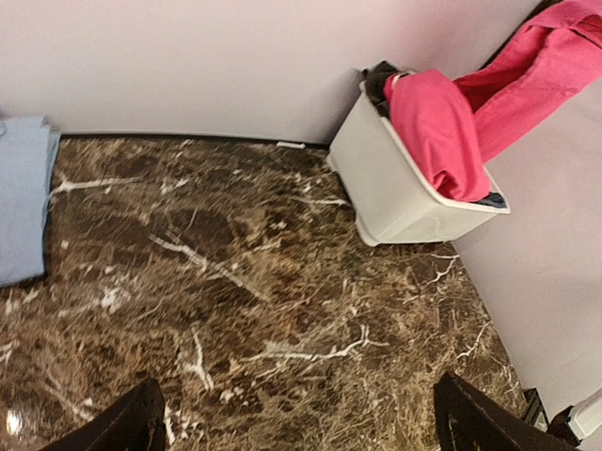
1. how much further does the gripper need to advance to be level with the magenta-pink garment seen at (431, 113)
38.9 centimetres
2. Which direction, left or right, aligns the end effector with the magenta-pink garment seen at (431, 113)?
Right
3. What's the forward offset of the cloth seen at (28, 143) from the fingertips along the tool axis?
23.9 centimetres
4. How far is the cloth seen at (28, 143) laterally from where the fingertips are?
32.1 centimetres left
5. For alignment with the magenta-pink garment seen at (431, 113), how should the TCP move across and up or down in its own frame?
19.6 centimetres right, 6.7 centimetres up
